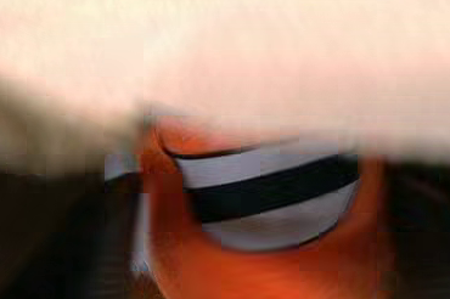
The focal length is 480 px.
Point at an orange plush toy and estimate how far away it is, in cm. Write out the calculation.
Pixel: (271, 259)
Edges: (153, 273), (383, 273)
Size in the image = 383 − 153 = 230 px
Physical size ≈ 4.4 cm
Distance = focal length × physical size ÷ size in the image = 480 × 4.4 ÷ 230 = 9.2 cm
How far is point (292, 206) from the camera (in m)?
0.087
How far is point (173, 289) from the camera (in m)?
0.095
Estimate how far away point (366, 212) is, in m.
0.089
